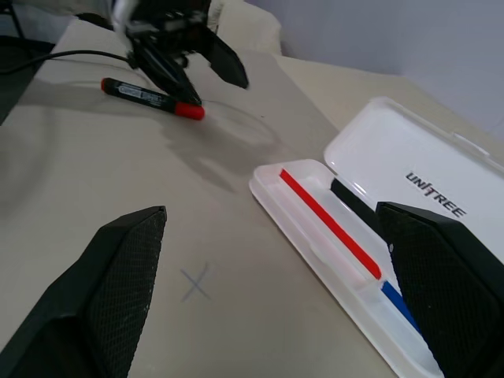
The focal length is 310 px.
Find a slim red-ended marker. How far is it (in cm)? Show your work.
Location: (113, 87)
Edge pixels: (100, 83), (204, 114)
Apparent size = √((204 − 100)² + (114 − 83)²) = 109 px
Physical size ≈ 13.0 cm
Distance = focal length × physical size ÷ apparent size = 310 × 13.0 ÷ 109 = 37.0 cm
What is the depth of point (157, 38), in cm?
25.9
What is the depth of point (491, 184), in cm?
24.8
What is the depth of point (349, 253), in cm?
26.5
